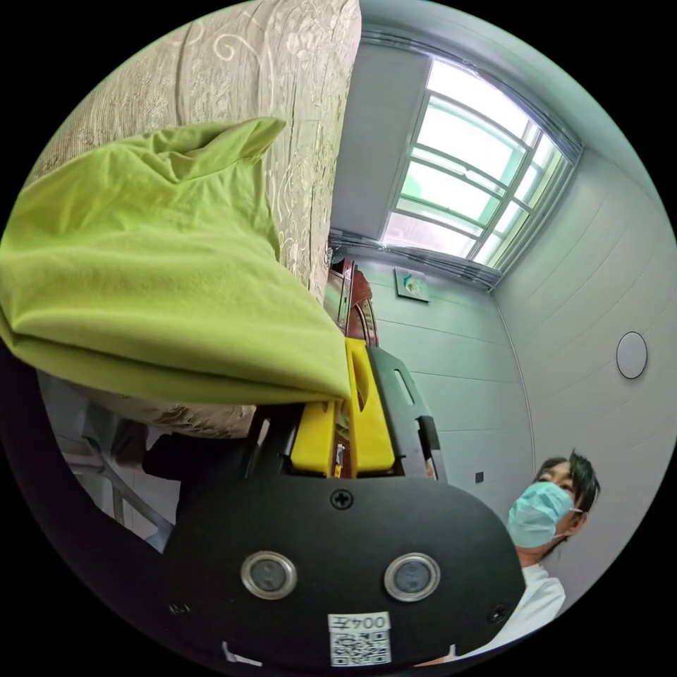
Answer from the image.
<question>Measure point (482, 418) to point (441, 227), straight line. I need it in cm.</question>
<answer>217.7 centimetres</answer>
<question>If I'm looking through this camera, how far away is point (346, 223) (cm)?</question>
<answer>205.5 centimetres</answer>
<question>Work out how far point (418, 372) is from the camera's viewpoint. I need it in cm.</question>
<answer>170.3 centimetres</answer>
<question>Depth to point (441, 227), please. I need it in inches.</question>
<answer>79.2 inches</answer>
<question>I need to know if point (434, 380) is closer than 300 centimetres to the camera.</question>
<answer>Yes</answer>
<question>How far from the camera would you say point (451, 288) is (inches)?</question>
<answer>94.7 inches</answer>
